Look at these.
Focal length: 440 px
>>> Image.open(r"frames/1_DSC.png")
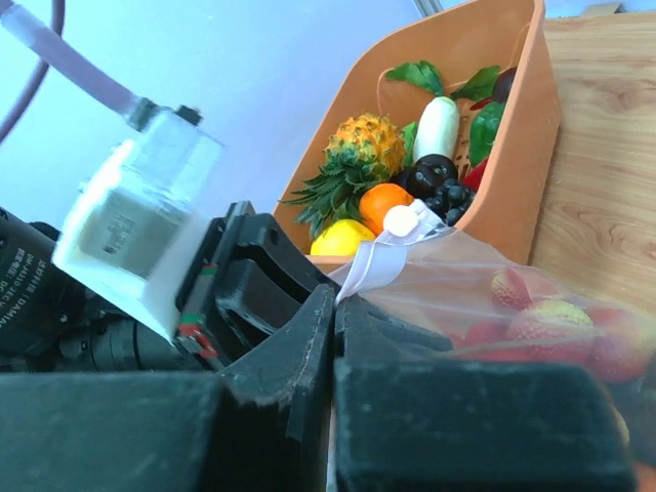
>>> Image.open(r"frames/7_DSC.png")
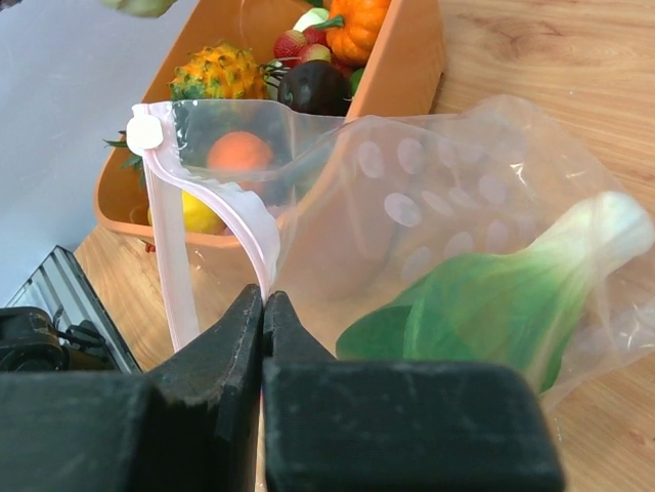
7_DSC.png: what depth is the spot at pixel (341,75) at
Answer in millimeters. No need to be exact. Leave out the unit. 402
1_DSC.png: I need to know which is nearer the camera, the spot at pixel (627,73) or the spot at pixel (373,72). spot at pixel (627,73)
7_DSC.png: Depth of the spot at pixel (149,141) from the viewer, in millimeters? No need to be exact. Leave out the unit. 172
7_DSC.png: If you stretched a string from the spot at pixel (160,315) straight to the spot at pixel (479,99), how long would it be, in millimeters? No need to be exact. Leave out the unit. 442
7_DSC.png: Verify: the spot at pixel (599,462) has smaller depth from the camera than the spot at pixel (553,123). Yes.
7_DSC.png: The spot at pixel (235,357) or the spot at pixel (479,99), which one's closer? spot at pixel (235,357)
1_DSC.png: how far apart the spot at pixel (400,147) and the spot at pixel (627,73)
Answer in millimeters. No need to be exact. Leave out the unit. 307
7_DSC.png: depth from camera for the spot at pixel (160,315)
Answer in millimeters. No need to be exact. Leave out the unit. 533
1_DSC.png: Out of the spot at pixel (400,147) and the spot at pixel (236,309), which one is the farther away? spot at pixel (400,147)
